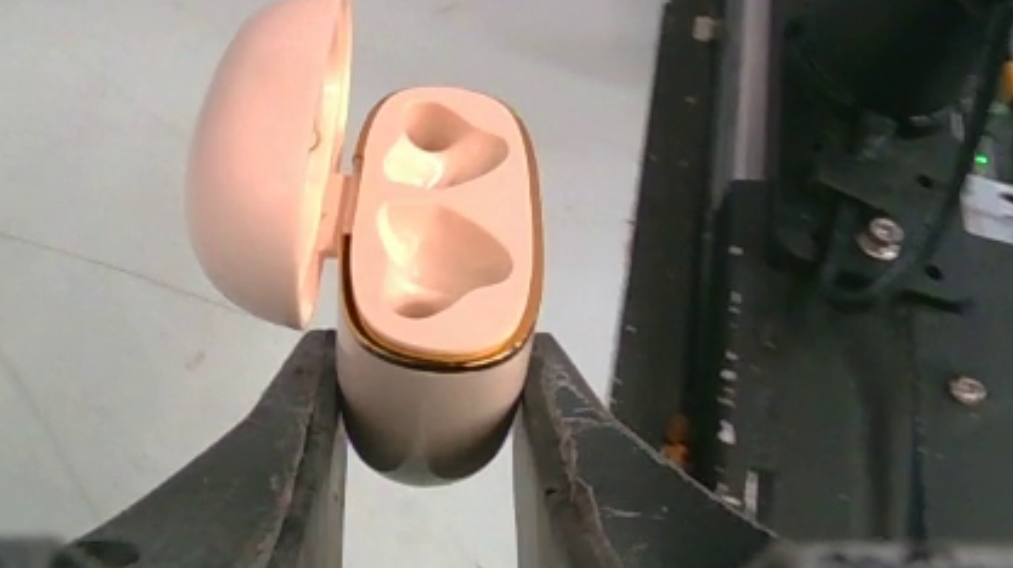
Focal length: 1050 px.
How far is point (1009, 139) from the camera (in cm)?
40.1
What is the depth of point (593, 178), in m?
0.352
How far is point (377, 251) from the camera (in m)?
0.115
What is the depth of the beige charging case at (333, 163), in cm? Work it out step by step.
Actual size: about 4.8 cm
Edges: (231, 45), (521, 381)
Size in pixels = sqrt((521 - 231)^2 + (381 - 45)^2) = 444 px
Depth = focal length * actual size / size in pixels = 1050 * 4.8 / 444 = 11.4 cm
